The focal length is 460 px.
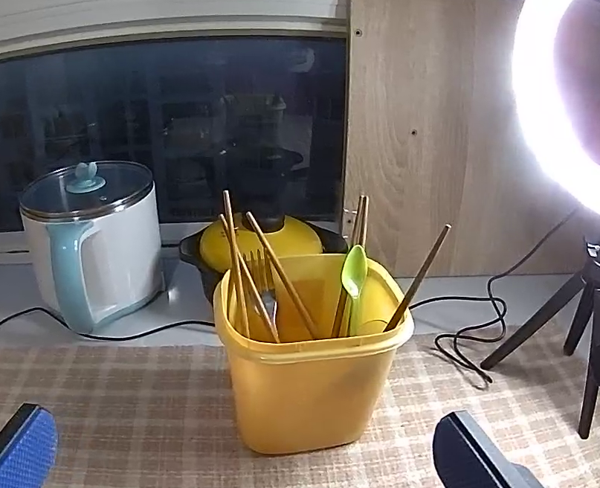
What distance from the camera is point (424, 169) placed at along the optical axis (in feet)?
1.950

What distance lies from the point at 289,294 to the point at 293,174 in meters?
0.340

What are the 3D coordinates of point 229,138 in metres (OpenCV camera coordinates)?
(-0.101, -0.155, 0.656)

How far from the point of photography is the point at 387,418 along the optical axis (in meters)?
0.420

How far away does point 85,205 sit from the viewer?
45.3cm

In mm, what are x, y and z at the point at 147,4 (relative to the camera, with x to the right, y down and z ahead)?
(-175, -298, 485)

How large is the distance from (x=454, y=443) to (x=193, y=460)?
1.075 feet

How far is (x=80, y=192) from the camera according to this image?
487 millimetres

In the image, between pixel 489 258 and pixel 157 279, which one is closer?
pixel 157 279

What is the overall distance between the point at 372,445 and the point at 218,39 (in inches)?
21.02

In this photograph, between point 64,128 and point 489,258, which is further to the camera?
point 489,258

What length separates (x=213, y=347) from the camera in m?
0.494

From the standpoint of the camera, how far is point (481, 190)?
2.027 ft

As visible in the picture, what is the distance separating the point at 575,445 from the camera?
38.6cm

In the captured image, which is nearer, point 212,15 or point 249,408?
point 249,408

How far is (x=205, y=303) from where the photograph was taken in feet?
1.848

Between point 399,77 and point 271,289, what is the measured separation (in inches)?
12.95

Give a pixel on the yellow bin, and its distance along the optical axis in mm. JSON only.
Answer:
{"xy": [310, 378], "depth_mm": 316}
